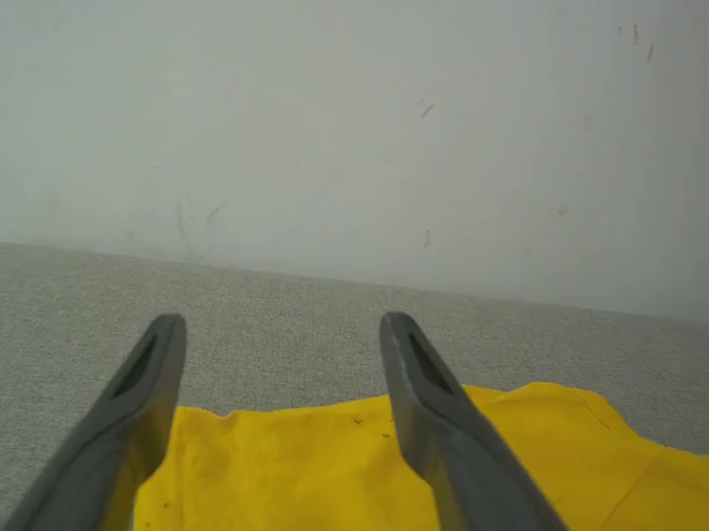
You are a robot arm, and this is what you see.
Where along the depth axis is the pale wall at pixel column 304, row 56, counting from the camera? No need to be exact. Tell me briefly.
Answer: 448 millimeters from the camera.
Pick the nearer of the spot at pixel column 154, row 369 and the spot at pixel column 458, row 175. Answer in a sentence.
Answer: The spot at pixel column 154, row 369 is closest.
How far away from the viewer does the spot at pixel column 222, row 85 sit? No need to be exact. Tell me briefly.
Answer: Roughly 458 millimeters from the viewpoint.
